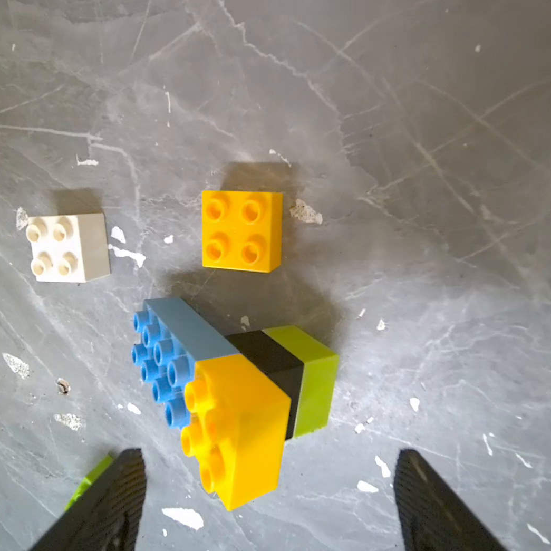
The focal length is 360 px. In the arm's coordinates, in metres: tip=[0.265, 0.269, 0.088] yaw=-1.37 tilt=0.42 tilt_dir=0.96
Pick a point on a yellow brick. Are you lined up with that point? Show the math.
Yellow brick: pixel (235, 434)
Spot straight below the gripper: (286, 419)
Error right in the picture ≈ -0.012 m
Error up in the picture ≈ 0.000 m
Picture right, in the arm's axes = (cos(yaw), sin(yaw)) = (cos(-1.37), sin(-1.37)) = (0.199, -0.980)
Picture up, in the arm's axes = (-sin(yaw), cos(yaw)) = (0.980, 0.199)
Move = error right * picture right + error up * picture up = -0.012 * (0.199, -0.980) + 0.000 * (0.980, 0.199) = (-0.002, 0.012) m
Goal = tip + move = (0.265, 0.269) + (-0.002, 0.012) = (0.263, 0.281) m
Distance to move = sqrt((-0.002)^2 + 0.012^2) = 0.012 m
Lined up (within 0.02 m)? 0.012 < 0.02, so yes
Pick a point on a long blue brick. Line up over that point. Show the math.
Long blue brick: pixel (179, 341)
Spot straight below the gripper: (286, 419)
Error right in the picture ≈ -0.046 m
Error up in the picture ≈ 0.016 m
Picture right, in the arm's axes = (cos(yaw), sin(yaw)) = (cos(-1.37), sin(-1.37)) = (0.199, -0.980)
Picture up, in the arm's axes = (-sin(yaw), cos(yaw)) = (0.980, 0.199)
Move = error right * picture right + error up * picture up = -0.046 * (0.199, -0.980) + 0.016 * (0.980, 0.199) = (0.007, 0.048) m
Goal = tip + move = (0.265, 0.269) + (0.007, 0.048) = (0.272, 0.317) m
Distance to move = sqrt(0.007^2 + 0.048^2) = 0.049 m
Lined up before the move (within 0.02 m)? 0.049 >= 0.02, so no
